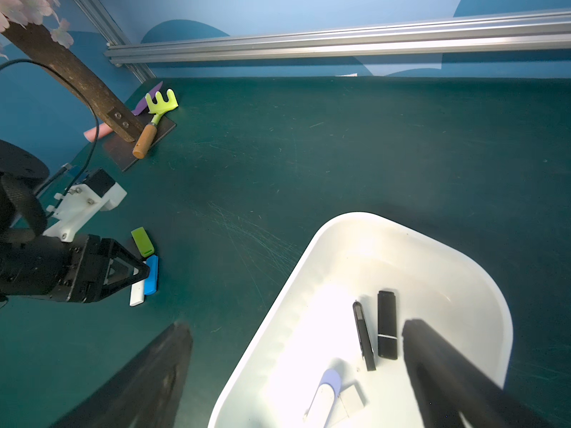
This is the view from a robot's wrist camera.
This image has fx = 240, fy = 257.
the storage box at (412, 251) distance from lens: 23.8 centimeters.
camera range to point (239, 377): 21.4 centimeters.
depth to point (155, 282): 35.2 centimeters.
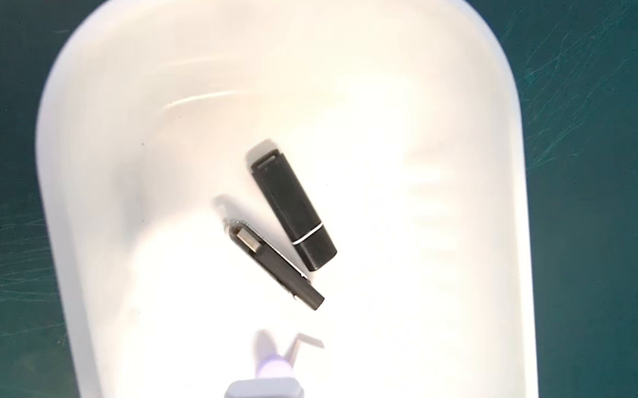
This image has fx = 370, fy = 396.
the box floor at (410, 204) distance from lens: 20.0 centimeters.
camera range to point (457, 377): 19.5 centimeters.
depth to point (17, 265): 14.0 centimeters.
